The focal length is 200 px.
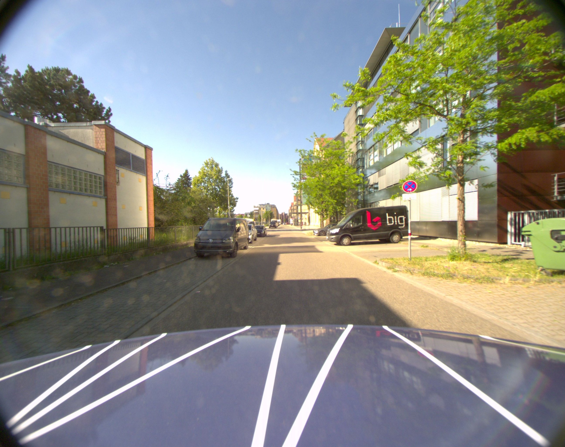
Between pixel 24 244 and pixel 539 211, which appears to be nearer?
pixel 24 244

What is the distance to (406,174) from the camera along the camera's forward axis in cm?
1684

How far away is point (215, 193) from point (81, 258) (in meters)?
30.8

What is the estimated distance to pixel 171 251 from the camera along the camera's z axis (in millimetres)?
11578

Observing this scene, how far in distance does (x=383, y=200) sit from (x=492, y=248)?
11708 millimetres

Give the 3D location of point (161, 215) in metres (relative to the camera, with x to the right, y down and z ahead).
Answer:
(-10.37, -0.85, 16.90)

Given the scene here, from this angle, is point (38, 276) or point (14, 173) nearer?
point (38, 276)

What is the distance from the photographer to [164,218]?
15.9 meters

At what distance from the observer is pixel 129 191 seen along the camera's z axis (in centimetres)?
1066

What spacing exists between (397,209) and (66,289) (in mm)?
15487

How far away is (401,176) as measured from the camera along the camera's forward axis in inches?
686

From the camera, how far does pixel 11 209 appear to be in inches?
238

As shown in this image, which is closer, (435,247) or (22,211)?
(22,211)

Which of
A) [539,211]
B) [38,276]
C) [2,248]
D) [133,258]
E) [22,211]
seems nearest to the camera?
[38,276]

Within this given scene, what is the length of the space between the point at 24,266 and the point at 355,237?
1385 cm

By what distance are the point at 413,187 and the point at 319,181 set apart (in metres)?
18.1

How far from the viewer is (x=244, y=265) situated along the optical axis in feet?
27.1

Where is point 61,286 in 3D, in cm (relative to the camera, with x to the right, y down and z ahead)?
(-611, 166, 545)

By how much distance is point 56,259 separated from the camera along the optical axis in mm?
5980

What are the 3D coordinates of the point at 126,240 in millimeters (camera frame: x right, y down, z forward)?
(-8216, 762, 10394)

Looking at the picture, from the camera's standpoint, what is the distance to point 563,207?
375 inches

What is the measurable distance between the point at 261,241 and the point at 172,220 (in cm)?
815

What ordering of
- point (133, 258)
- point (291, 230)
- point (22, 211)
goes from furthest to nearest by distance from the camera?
point (291, 230)
point (133, 258)
point (22, 211)
